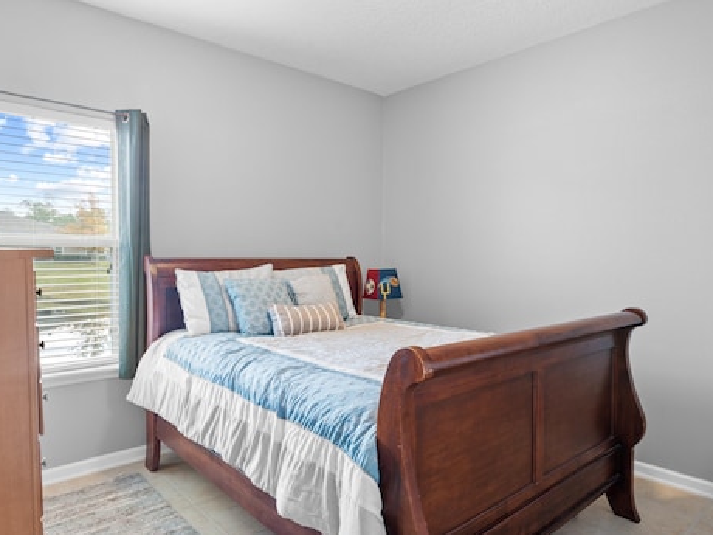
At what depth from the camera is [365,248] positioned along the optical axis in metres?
4.41

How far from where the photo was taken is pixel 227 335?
110 inches

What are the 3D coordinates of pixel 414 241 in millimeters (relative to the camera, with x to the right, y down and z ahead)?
(515, -232, 4244)

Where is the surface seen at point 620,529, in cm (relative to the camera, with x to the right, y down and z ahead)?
(125, 123, 223)

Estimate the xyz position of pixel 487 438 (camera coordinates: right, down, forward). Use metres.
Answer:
(0.44, 0.57, 1.62)

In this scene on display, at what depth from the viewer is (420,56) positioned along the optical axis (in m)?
3.56

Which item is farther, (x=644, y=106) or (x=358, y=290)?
(x=358, y=290)

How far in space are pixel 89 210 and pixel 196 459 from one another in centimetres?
162

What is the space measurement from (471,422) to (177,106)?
2.80 metres

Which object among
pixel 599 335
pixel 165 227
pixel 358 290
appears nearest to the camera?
pixel 599 335

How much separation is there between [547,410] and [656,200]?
1645 mm

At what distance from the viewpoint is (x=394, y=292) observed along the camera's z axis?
163 inches

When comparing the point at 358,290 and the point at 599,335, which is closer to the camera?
the point at 599,335

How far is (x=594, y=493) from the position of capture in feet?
6.93

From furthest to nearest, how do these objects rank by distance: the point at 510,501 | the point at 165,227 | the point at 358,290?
the point at 358,290 → the point at 165,227 → the point at 510,501

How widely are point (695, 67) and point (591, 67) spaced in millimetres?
598

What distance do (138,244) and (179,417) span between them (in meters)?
1.11

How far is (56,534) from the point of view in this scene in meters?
2.27

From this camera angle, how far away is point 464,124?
12.5 feet

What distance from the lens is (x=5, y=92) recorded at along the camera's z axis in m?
2.66

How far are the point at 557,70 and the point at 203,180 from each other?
2.52 m

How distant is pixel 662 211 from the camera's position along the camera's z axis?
2745 mm

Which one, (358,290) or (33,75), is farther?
(358,290)
